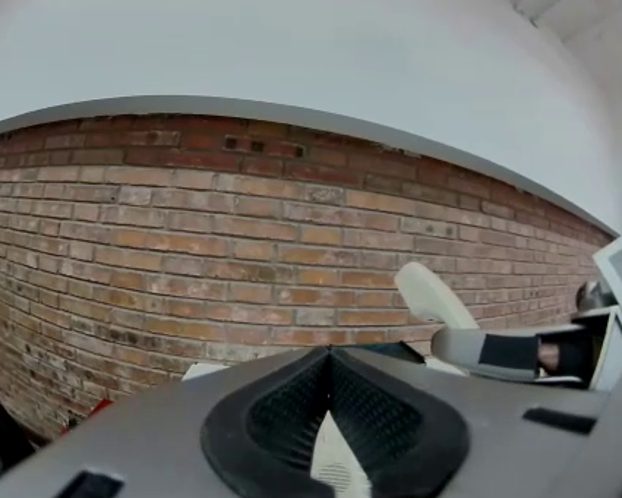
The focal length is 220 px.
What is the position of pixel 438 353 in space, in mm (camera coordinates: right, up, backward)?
(93, -79, -141)

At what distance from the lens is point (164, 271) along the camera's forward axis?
1.860ft

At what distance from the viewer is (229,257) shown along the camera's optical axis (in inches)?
23.28

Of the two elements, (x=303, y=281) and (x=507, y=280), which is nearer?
(x=303, y=281)

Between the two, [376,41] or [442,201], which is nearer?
[376,41]

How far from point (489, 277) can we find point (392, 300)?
462 millimetres

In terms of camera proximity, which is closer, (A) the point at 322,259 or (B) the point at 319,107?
(B) the point at 319,107

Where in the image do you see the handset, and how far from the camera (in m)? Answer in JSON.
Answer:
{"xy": [435, 298], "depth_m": 0.174}

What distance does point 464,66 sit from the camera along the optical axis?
21.06 inches

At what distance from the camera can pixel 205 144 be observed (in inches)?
22.49

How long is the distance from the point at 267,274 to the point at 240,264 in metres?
0.08

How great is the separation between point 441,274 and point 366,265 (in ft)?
0.95

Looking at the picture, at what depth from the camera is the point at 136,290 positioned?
1.826ft

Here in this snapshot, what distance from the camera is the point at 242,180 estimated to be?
23.23 inches

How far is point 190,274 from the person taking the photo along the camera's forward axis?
57.8 cm

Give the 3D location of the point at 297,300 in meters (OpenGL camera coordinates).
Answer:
(-0.038, -0.148, -0.620)

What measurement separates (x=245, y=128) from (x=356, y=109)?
0.32 m

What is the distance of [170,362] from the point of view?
0.57 metres
